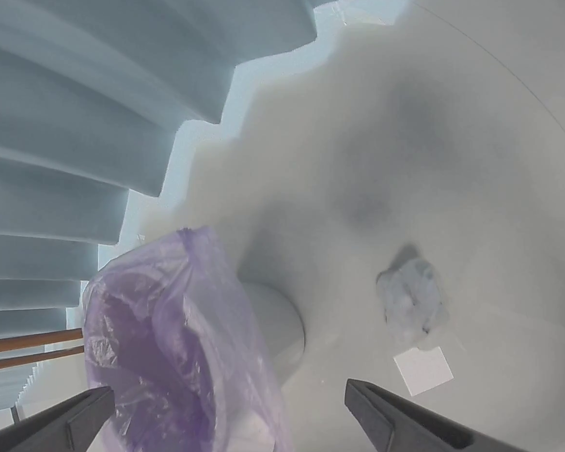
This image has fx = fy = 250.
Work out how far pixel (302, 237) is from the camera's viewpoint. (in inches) About 15.5 inches.
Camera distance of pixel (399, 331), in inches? About 11.0 inches.
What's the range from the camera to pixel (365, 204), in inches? About 14.2 inches.
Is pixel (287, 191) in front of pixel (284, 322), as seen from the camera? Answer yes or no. No.
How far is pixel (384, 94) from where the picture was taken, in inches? About 14.5 inches.
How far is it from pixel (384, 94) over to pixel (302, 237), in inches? About 10.1 inches.
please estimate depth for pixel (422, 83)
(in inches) About 13.6 inches.
